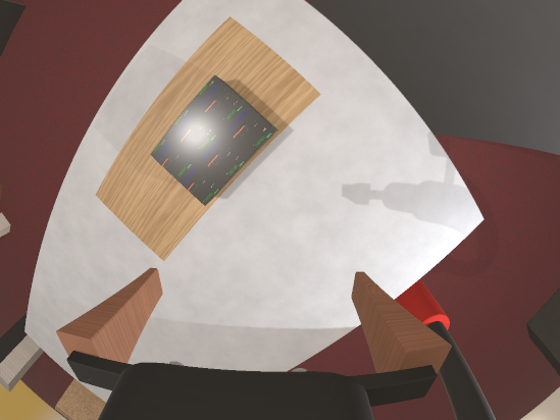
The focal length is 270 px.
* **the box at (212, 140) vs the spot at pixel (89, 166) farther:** The spot at pixel (89, 166)
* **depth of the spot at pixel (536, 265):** 110.1 cm
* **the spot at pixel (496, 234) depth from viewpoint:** 106.7 cm
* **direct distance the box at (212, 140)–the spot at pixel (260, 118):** 7.4 cm
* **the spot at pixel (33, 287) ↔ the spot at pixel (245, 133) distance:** 80.1 cm
